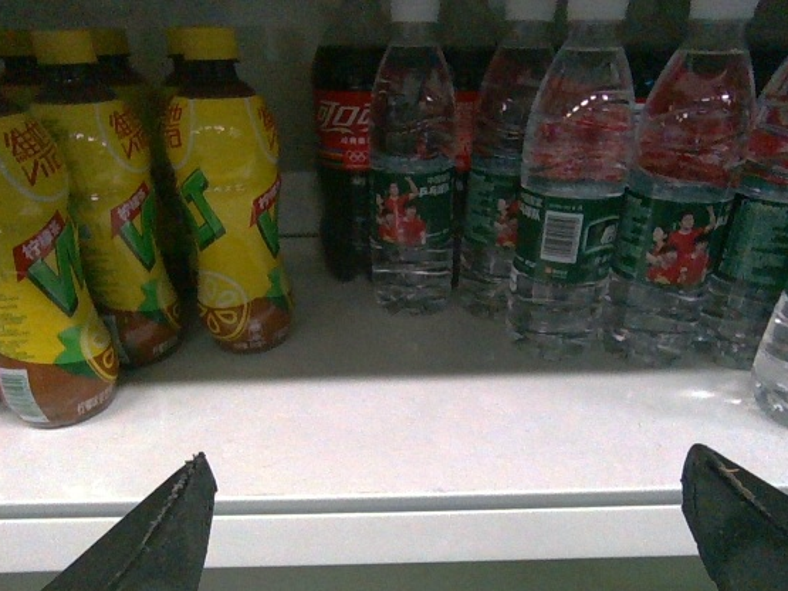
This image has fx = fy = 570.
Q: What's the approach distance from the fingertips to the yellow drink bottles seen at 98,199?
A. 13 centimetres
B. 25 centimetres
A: B.
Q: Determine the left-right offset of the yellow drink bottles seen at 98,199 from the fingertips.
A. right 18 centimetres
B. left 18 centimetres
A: B.
